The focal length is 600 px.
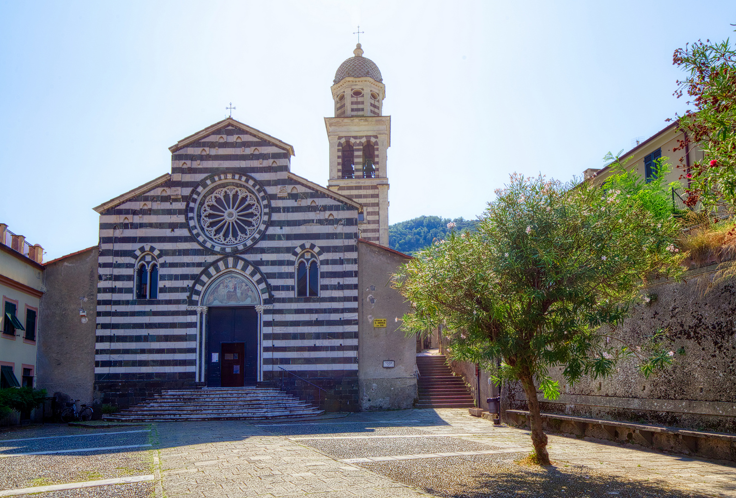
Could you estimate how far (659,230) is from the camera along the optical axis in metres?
10.3

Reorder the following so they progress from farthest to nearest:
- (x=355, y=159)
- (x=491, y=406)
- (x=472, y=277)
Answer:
(x=355, y=159), (x=491, y=406), (x=472, y=277)

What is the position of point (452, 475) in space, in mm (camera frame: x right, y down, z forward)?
(1351, 3632, 9695)

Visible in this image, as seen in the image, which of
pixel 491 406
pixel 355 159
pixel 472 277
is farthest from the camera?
pixel 355 159

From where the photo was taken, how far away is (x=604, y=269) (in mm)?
9484

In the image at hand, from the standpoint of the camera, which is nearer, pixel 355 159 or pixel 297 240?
pixel 297 240

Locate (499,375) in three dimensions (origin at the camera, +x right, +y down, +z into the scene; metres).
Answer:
(2.46, 2.37, 11.30)

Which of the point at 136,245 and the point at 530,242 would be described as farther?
the point at 136,245

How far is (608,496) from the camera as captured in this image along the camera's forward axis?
8172 mm

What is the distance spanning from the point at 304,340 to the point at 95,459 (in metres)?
12.2

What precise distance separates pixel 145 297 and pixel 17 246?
5554 millimetres

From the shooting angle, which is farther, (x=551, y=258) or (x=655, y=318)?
(x=655, y=318)

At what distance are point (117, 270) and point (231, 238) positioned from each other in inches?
182

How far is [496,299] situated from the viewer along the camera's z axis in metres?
10.2

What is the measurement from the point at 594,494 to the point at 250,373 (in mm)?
17693

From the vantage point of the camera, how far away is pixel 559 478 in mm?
9398

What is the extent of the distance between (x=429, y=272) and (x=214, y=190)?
16.6m

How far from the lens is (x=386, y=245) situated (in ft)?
113

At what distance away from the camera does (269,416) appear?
21.4 m

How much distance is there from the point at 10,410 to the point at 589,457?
16.9 m

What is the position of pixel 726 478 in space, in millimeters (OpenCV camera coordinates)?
(5520, 3539, 9297)

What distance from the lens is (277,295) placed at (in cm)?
2412

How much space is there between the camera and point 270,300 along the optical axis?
947 inches
